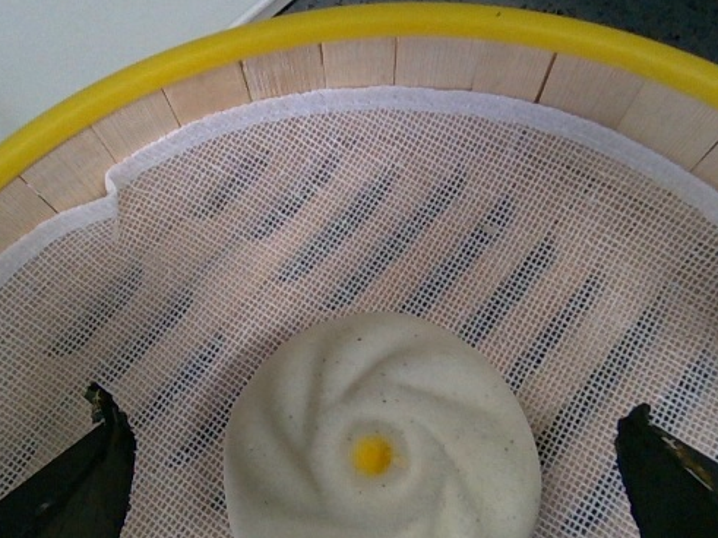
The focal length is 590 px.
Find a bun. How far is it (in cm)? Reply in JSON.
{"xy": [380, 471], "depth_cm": 8.9}
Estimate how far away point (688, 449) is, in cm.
8.7
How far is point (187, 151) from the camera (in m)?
0.13
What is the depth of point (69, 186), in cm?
12.1
